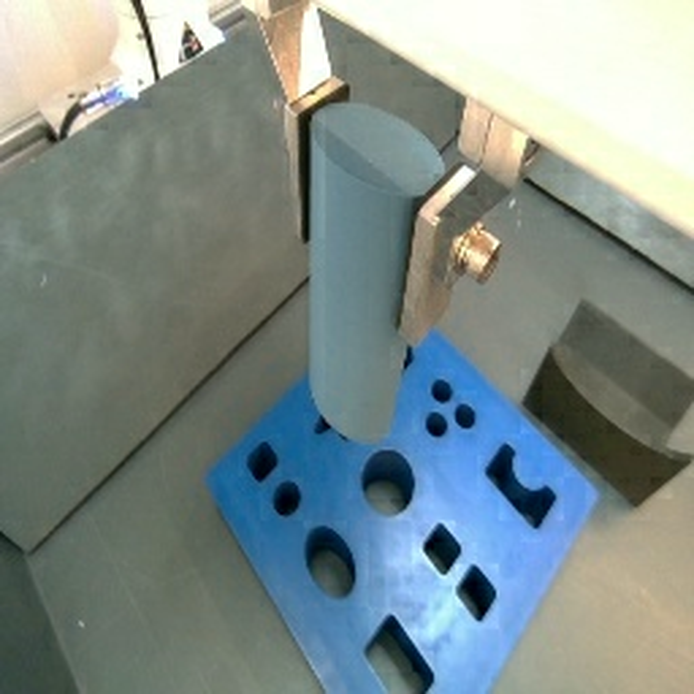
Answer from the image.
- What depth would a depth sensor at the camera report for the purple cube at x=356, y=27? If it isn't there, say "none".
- none
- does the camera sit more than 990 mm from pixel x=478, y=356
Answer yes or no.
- No
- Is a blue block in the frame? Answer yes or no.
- Yes
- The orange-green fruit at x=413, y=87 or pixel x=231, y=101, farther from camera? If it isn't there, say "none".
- none
